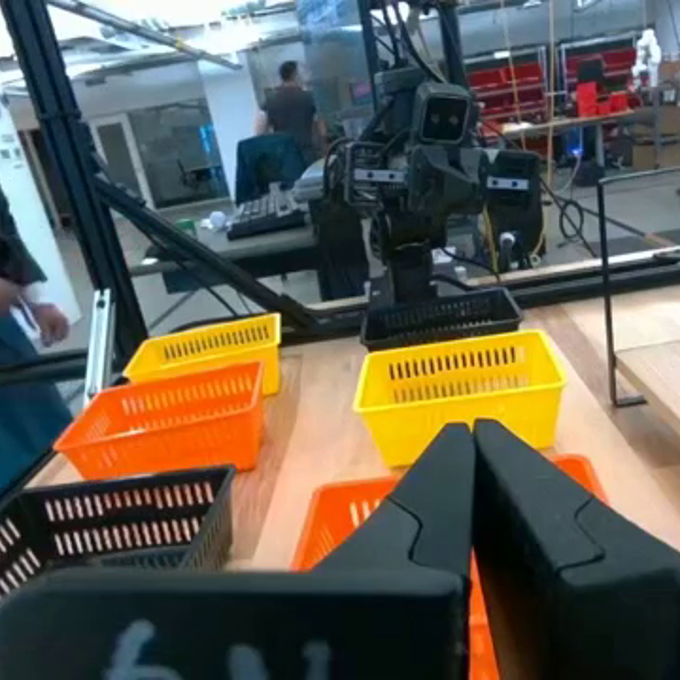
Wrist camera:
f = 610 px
Query: Suppose you trimmed away the right half of the picture. Would most of the black basket located at (148,522) remain?
Result: Yes.
Query: Moving the yellow basket located at (492,376) the least distance sideways to touch a side border, which border, right or left, would it touch?
Result: Right.
